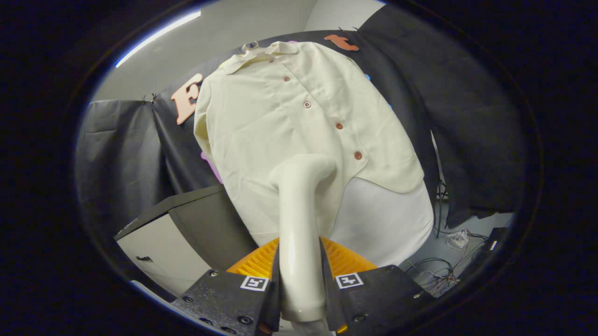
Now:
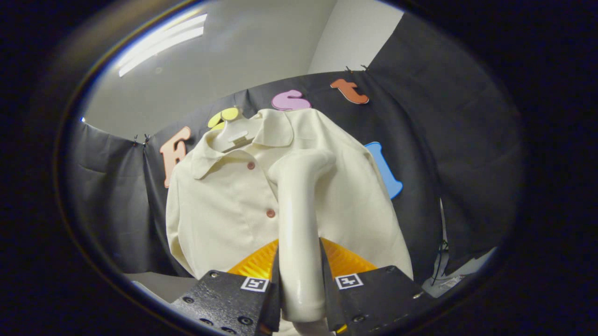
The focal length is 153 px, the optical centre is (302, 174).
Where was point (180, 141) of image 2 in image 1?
[192, 84]
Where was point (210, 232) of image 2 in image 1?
[237, 102]
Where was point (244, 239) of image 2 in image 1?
[266, 100]
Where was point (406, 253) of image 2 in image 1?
[391, 116]
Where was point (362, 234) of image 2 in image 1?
[352, 97]
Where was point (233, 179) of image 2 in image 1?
[258, 71]
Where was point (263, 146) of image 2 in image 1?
[279, 56]
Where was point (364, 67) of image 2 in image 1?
[355, 28]
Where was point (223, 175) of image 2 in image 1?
[250, 70]
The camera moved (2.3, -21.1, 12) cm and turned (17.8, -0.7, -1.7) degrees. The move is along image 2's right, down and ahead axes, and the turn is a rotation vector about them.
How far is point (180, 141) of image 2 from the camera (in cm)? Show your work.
Match in image 1: (192, 84)
Lens distortion: too large to triangulate
Depth by eye ≈ 64.1 cm
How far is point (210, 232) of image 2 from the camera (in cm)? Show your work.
Match in image 1: (237, 102)
Lens distortion: too large to triangulate
Depth by eye ≈ 21.4 cm
